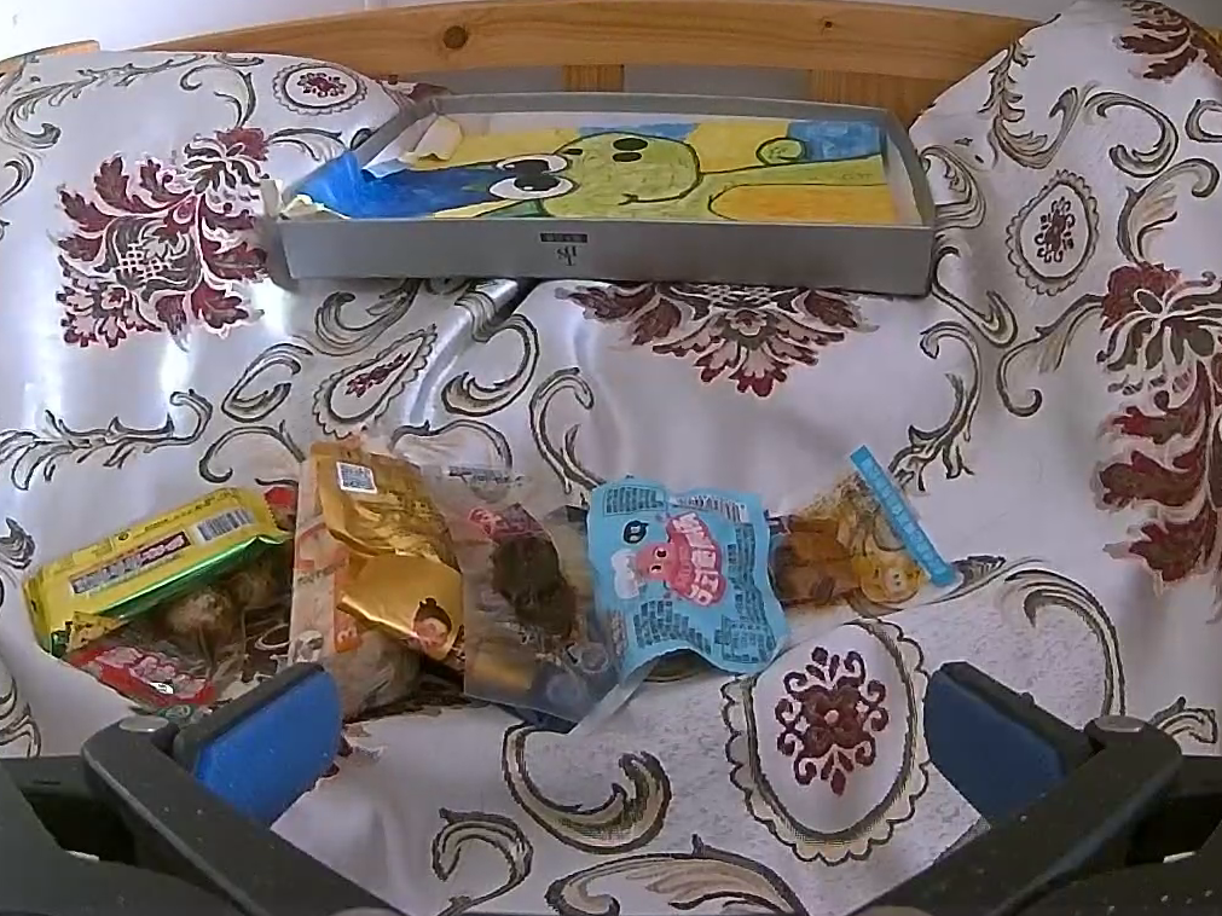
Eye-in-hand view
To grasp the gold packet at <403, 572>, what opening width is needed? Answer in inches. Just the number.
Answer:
1.4
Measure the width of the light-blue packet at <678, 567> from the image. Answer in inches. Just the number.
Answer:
2.4
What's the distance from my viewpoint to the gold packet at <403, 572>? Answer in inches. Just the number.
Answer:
10.8
